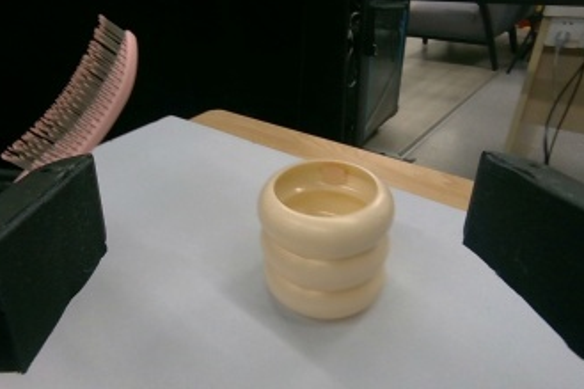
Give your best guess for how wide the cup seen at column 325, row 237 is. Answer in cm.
9.7
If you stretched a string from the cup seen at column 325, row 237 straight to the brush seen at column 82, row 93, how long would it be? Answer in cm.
19.4
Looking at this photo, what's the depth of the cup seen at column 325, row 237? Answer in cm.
26.1
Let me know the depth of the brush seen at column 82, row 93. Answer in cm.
26.6
